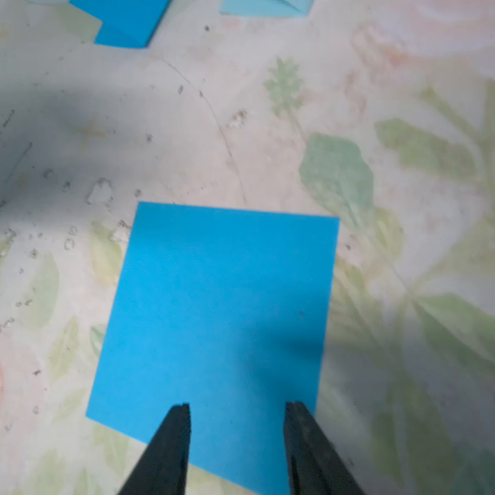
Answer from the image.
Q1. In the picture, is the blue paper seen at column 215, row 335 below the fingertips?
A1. no

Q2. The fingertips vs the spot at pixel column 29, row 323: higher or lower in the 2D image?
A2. lower

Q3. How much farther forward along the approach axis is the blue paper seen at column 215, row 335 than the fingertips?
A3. about 50 mm

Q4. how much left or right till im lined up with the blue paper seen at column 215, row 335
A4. 8 mm to the left

